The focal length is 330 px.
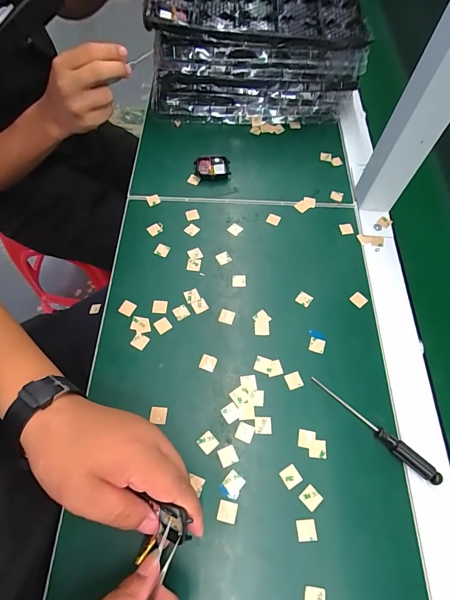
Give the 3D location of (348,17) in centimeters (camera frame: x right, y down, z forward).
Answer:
(16.9, -38.6, 47.7)

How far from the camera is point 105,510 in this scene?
0.22m

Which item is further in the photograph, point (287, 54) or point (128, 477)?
point (287, 54)

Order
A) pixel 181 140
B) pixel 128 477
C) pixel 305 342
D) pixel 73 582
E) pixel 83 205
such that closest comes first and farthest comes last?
pixel 128 477 < pixel 73 582 < pixel 305 342 < pixel 181 140 < pixel 83 205

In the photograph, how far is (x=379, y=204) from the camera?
16.94 inches

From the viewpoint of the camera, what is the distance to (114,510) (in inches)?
8.90

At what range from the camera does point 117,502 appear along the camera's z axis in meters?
0.23

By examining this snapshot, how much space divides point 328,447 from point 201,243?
26.3 centimetres

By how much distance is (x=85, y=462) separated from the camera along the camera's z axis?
22.3 centimetres

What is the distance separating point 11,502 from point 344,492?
271 mm

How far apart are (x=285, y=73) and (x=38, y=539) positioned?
585 mm

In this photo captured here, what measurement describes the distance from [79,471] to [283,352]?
213 millimetres

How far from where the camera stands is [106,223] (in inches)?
26.72

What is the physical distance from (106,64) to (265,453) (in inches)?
18.85

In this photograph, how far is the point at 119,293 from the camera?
37.5 centimetres

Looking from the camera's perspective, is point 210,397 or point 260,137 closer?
point 210,397

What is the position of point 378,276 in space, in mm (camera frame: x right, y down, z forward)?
(180, -27, 398)

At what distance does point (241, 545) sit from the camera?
0.880 feet

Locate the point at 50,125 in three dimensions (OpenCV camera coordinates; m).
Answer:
(-0.252, -0.251, 0.487)

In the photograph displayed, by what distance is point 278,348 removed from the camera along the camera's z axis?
350 millimetres

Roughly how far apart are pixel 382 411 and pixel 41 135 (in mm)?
580

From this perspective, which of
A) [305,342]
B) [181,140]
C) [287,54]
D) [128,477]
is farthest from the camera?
[181,140]

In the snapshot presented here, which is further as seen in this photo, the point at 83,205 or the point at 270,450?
the point at 83,205
